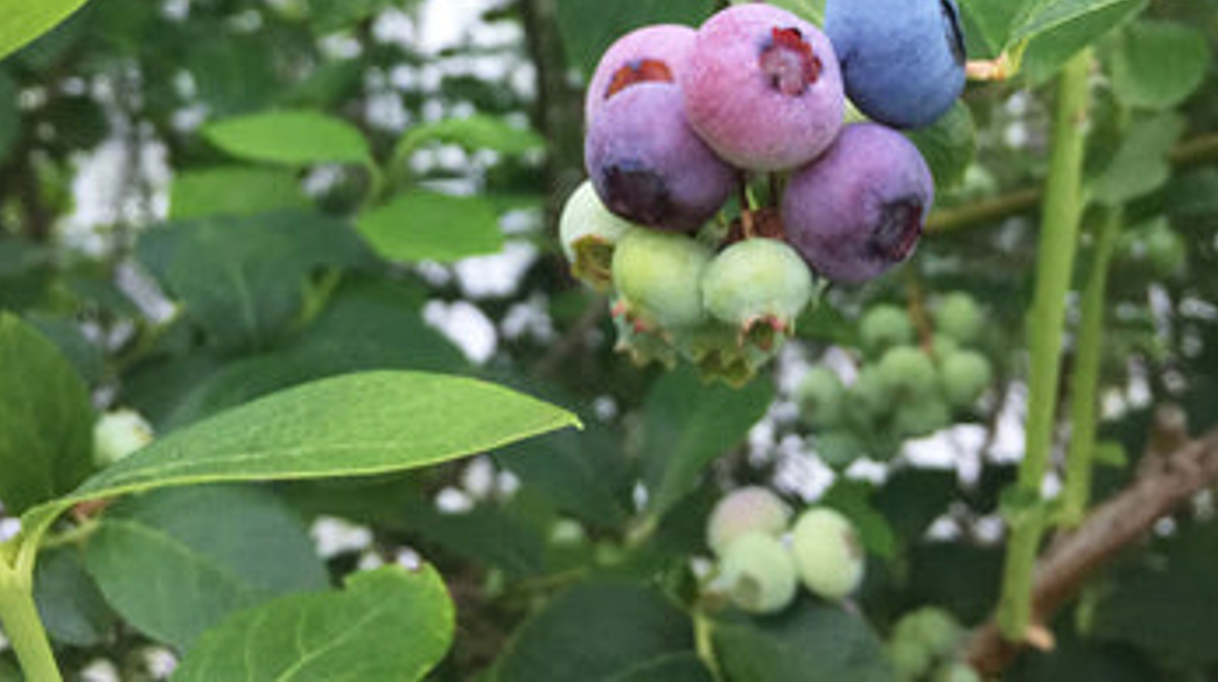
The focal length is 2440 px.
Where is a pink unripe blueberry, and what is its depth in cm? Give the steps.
Location: (764, 89)
Opposite edges: (715, 15), (810, 159)
Apparent size = √((810 - 715)² + (159 - 15)²) = 173 px
Real size ≈ 1.4 cm
Distance from the camera = focal length · real size / apparent size = 2440 · 1.4 / 173 = 19.7 cm
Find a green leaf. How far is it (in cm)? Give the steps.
Location: (327, 435)
Opposite edges: (26, 519), (558, 407)
Apparent size = √((558 - 26)² + (519 - 407)²) = 544 px
Real size ≈ 4.7 cm
Distance from the camera = focal length · real size / apparent size = 2440 · 4.7 / 544 = 21.1 cm
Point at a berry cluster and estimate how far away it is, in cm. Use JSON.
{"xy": [761, 162], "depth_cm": 20.6}
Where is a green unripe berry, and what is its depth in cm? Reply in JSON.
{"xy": [757, 285], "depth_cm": 20.5}
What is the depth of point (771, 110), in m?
0.203
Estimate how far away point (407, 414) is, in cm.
21.2
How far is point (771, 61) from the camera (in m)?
0.203
